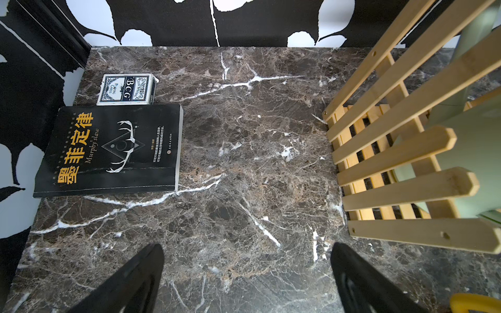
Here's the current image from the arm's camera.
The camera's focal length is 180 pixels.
end effector tip to the black paperback book seen at (x=113, y=151) distance (inches) = 11.5
